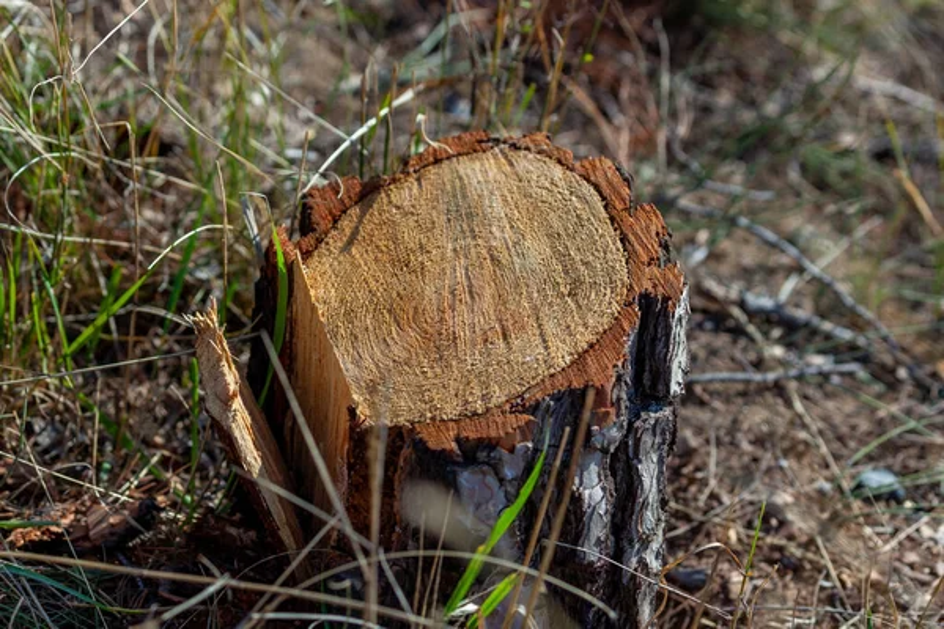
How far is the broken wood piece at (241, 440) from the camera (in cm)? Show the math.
Edge pixels: (193, 314), (296, 554)
Actual size ≈ 14.9 cm
Size in the image = sqrt((296 - 193)^2 + (554 - 314)^2) = 261 px
Focal length ≈ 2740 px
Depth = focal length * actual size / size in the image = 2740 * 14.9 / 261 = 156.4 cm
